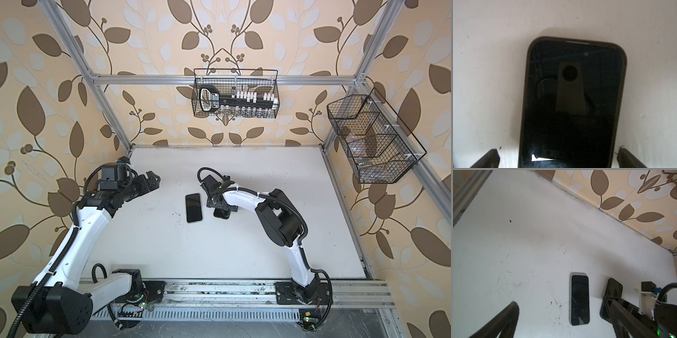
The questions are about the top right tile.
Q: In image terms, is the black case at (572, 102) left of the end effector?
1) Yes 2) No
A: 2) No
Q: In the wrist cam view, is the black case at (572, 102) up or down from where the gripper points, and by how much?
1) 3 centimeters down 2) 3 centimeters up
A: 2) 3 centimeters up
